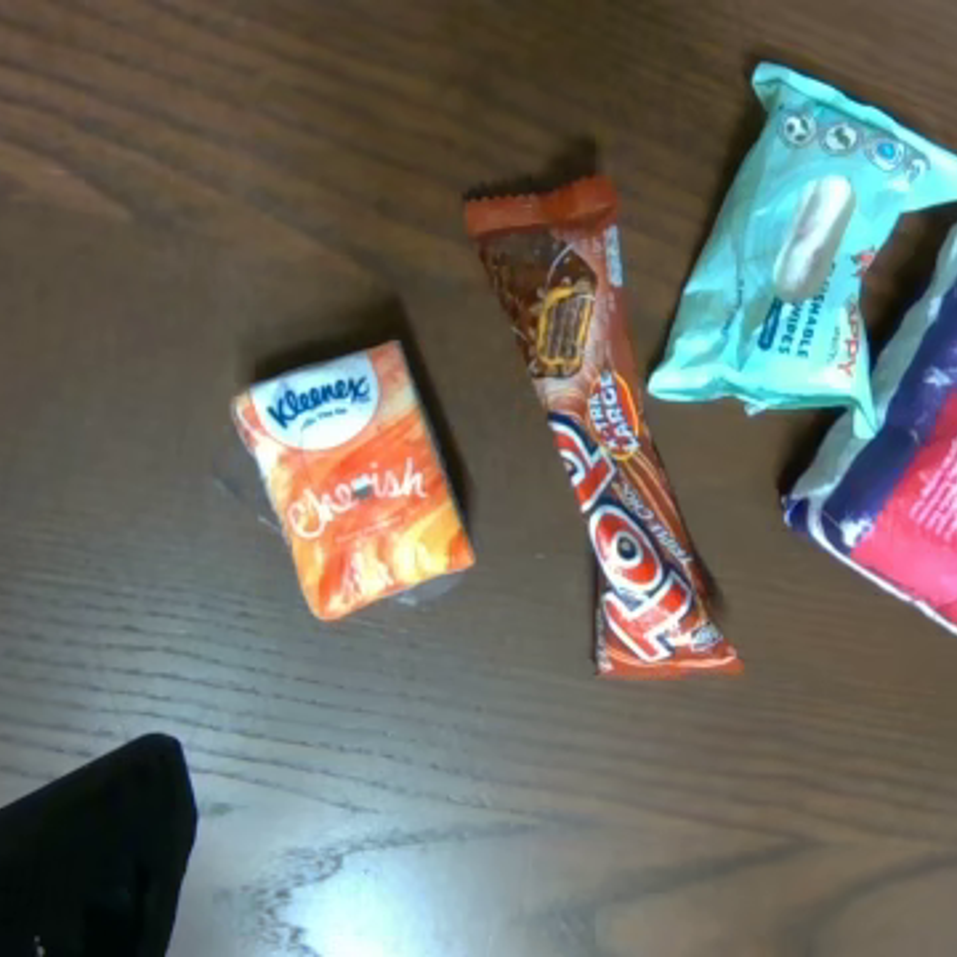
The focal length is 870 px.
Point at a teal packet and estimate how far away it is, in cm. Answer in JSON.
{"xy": [841, 171], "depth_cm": 28.3}
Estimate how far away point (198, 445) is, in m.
0.276
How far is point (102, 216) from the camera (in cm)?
26.4
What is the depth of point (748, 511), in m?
0.329
